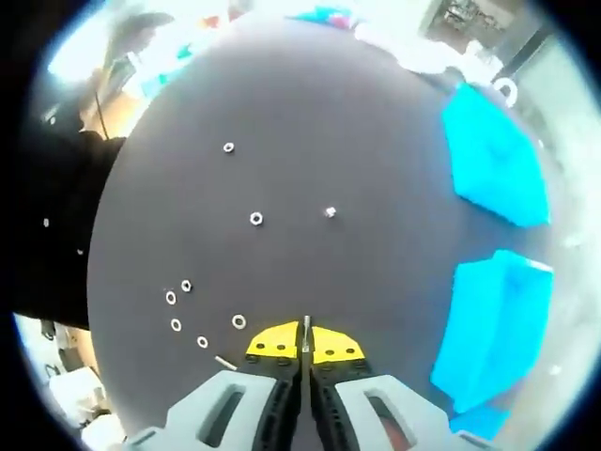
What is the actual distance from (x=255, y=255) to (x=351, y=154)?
4.04 inches

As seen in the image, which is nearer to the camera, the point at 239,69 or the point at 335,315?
the point at 335,315

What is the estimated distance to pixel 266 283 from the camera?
124mm

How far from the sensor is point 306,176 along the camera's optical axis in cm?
13.8

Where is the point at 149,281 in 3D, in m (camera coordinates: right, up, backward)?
(-0.128, -0.039, -0.116)

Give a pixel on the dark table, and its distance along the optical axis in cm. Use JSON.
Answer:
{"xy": [376, 141], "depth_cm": 14.9}

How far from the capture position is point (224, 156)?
0.137 m

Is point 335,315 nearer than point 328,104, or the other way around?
point 335,315

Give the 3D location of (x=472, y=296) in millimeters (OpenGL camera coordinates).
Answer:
(120, -48, -106)

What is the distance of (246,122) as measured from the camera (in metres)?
0.144

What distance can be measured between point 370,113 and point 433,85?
0.487 ft

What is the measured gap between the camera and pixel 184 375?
0.105 meters

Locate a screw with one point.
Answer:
[306, 331]

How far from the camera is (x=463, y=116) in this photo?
0.126 meters

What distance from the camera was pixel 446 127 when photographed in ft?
0.515

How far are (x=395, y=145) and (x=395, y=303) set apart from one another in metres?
0.129

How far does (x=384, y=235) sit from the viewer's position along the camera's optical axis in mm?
135

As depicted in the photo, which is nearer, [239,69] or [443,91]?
[239,69]

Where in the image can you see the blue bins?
(496, 169)

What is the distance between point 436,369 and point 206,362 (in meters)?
0.185
